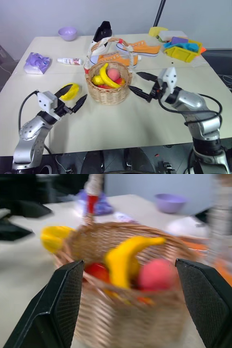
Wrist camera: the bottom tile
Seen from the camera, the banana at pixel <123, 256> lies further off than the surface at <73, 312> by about 6.5in.
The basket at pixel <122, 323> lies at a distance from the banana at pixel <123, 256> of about 4.0in.
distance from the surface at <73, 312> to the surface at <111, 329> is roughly 4.4in
